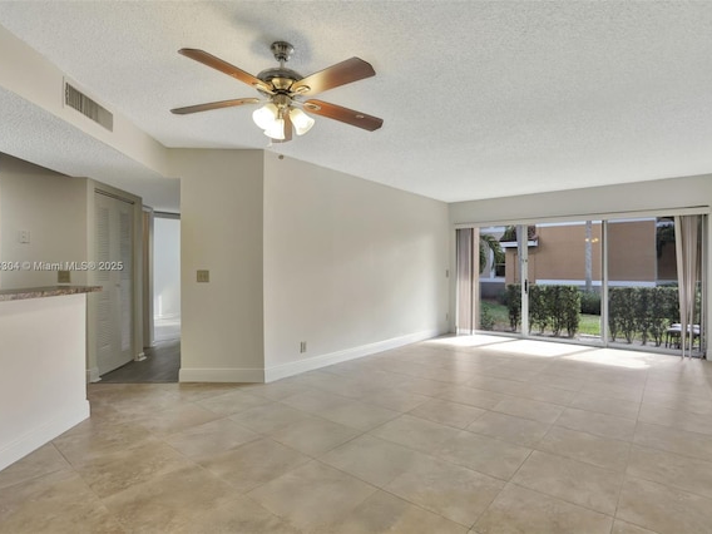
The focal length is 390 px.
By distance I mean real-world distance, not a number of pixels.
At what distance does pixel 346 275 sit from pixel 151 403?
2.73 m

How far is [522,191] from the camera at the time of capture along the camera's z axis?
21.0 ft

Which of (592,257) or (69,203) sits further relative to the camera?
(592,257)

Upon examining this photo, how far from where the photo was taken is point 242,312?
4331 millimetres

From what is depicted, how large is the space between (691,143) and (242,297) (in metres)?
4.99

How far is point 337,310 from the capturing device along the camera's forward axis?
17.1 ft

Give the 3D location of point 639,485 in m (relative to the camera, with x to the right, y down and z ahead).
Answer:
(1.66, 1.28, 2.22)

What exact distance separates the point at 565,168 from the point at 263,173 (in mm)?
3790

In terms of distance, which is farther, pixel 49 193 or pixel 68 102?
pixel 49 193

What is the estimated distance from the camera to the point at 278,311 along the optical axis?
4488 mm

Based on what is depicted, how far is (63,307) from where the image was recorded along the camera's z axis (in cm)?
313

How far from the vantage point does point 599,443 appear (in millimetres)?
2771

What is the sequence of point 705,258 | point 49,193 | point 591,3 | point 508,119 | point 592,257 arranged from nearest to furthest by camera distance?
1. point 591,3
2. point 508,119
3. point 49,193
4. point 705,258
5. point 592,257

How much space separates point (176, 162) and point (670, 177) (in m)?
6.51

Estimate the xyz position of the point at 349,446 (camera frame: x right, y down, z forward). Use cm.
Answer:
(-5, 129, 277)

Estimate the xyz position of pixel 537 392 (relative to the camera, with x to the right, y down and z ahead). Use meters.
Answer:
(1.85, 1.29, 3.91)

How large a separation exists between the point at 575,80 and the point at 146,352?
6231 millimetres

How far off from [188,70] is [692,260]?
652 cm

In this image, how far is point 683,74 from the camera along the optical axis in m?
2.52

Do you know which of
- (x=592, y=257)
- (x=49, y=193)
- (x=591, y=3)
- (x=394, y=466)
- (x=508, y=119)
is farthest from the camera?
(x=592, y=257)

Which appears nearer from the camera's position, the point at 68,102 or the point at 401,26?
the point at 401,26

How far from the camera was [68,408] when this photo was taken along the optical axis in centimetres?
314

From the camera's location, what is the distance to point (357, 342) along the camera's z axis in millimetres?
5531
